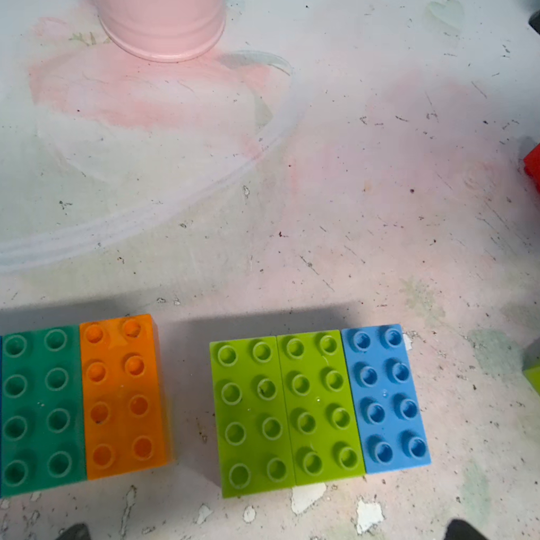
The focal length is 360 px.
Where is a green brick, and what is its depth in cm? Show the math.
Pixel: (40, 415)
Edge pixels: (1, 412), (83, 409)
Apparent size = √((83 - 1)² + (412 - 409)²) = 82 px
Real size ≈ 3.3 cm
Depth = focal length × real size / apparent size = 360 × 3.3 / 82 = 14.5 cm
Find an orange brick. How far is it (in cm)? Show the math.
Pixel: (128, 444)
Edge pixels: (83, 401), (161, 391)
Apparent size = √((161 - 83)² + (401 - 391)²) = 79 px
Real size ≈ 3.3 cm
Depth = focal length × real size / apparent size = 360 × 3.3 / 79 = 15.0 cm
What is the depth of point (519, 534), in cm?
19.5
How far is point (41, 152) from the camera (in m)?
0.226
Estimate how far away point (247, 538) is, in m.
0.180
